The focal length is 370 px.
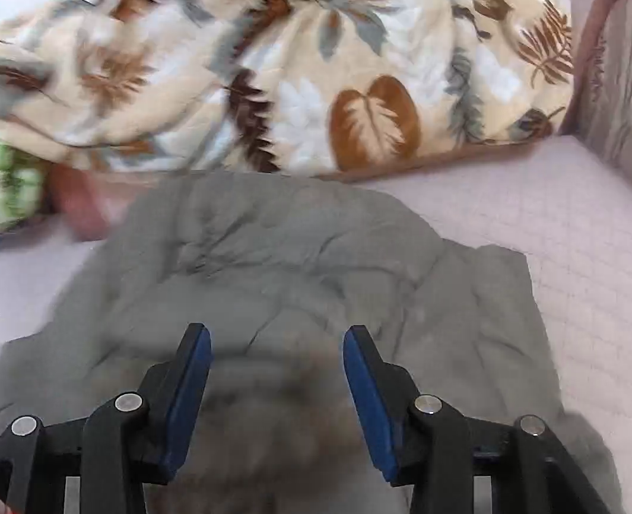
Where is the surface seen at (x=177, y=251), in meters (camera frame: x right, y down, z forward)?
(-0.098, -0.003, 0.247)

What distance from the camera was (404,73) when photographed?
386 mm

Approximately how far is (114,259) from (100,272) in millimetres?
15

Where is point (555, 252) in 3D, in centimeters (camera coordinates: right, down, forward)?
(27.2, -0.1, 34.9)

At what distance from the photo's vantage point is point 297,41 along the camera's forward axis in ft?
1.238

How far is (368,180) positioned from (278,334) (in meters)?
0.313

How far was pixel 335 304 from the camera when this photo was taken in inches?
8.65

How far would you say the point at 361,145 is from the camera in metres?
0.414

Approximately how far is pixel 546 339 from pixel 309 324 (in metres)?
0.177

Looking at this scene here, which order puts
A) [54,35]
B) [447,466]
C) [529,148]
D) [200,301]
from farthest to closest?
[529,148]
[54,35]
[200,301]
[447,466]

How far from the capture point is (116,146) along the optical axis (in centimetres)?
36.0

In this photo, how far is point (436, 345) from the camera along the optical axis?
0.637ft

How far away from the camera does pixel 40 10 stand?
13.91 inches

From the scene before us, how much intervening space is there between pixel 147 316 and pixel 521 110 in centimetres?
49.1

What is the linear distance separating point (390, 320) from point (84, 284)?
0.719 ft

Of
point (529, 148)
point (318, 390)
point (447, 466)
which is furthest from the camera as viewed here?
point (529, 148)

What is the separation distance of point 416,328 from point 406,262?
5.1 centimetres

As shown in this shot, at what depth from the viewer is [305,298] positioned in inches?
8.84

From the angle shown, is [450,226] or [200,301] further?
[450,226]

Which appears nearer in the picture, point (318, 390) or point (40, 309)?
point (318, 390)

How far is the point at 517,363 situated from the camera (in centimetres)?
19.9

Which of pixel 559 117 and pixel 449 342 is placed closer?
pixel 449 342

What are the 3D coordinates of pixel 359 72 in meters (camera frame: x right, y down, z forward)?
(0.056, -0.215, 0.389)
